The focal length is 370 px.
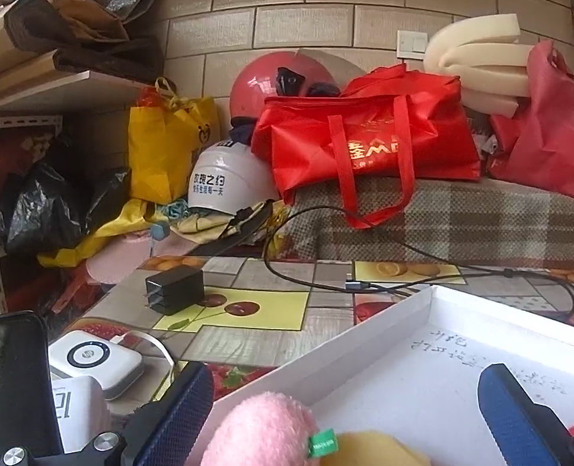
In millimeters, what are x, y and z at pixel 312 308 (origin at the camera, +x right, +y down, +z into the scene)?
(27, 83, 398)

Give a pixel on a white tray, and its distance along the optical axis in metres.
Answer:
[396,325], 0.293 metres

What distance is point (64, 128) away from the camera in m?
0.900

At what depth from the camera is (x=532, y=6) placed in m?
0.739

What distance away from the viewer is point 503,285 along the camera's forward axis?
43.6cm

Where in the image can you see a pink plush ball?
[255, 463]

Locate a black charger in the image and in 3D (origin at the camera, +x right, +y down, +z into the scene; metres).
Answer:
(171,289), at (-0.128, 0.058, 0.386)

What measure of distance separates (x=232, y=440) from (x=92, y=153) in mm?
1092

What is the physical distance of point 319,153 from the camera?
60.5 centimetres

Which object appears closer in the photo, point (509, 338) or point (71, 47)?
point (509, 338)

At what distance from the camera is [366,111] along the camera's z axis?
611 millimetres

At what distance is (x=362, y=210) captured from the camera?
61.5cm

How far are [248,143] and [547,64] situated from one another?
2.039 feet

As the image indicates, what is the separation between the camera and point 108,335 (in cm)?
32.7

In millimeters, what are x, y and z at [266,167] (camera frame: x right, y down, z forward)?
(-45, -138, 765)

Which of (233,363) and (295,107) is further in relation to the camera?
(295,107)

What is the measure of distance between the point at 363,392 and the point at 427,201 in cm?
44.5

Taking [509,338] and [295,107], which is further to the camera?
[295,107]

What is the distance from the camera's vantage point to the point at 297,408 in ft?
0.493

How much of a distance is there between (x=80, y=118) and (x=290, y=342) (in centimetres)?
99.7
